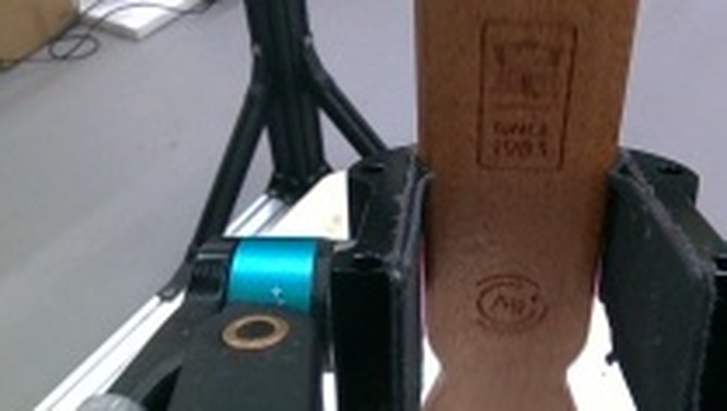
From the look of it, the wooden spatula at [523, 214] is 0.3 feet from the camera.
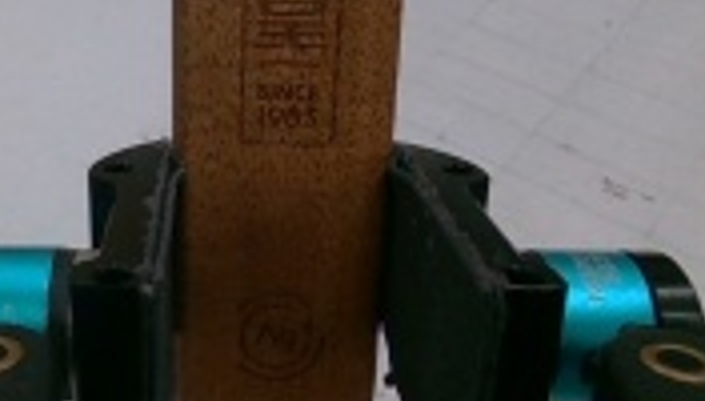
From the look of it, the spatula at [278, 158] is 0.3 feet from the camera.
